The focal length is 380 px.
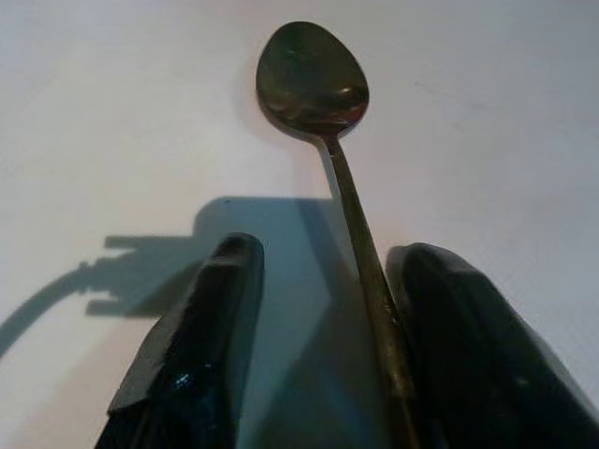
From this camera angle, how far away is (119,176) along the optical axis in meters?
0.127

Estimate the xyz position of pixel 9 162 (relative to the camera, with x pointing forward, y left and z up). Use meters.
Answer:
(0.131, 0.102, 0.022)

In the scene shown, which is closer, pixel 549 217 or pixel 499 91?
pixel 549 217

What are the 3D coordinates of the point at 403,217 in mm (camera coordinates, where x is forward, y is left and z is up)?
(117, -31, 2)

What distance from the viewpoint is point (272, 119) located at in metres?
0.138

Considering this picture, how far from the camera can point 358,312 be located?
10.0 cm

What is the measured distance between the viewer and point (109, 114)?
0.467 feet

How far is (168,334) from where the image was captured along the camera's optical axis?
0.066 metres

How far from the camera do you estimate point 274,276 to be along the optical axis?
107 millimetres

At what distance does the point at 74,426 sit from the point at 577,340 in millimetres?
127

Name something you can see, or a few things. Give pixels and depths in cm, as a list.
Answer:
- spoon (327,141): 13.2 cm

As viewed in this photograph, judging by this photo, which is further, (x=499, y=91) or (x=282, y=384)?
(x=499, y=91)

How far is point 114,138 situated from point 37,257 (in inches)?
1.92

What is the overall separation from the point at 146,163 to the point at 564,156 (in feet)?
0.481

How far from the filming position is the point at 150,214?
0.391 feet

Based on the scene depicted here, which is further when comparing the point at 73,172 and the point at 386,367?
the point at 73,172

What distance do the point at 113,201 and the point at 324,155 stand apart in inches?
2.79

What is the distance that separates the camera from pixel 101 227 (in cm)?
11.7
